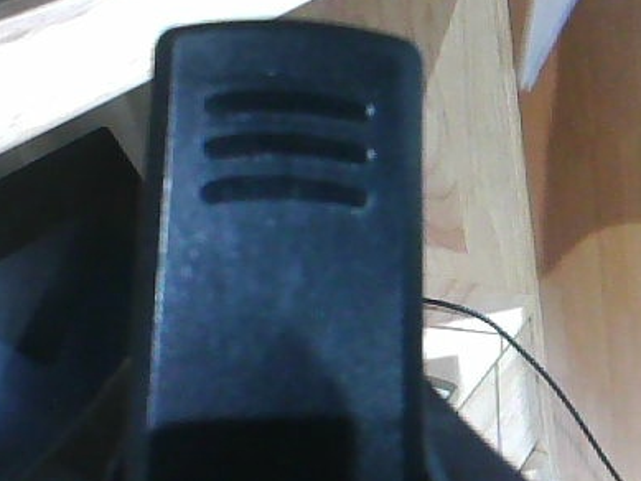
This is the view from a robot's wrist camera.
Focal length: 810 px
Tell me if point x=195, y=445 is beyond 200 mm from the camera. No.
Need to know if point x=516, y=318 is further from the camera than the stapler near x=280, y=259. Yes.
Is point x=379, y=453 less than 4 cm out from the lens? No.
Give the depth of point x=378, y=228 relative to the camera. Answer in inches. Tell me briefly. From the lens, point x=378, y=228 is about 3.3 in away.
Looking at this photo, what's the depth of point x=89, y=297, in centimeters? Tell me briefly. In this image, the depth of point x=89, y=297 is roughly 68.0 cm.
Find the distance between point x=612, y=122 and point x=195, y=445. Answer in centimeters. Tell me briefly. The Euclidean distance from point x=612, y=122 to point x=195, y=445 measures 67.1 cm.
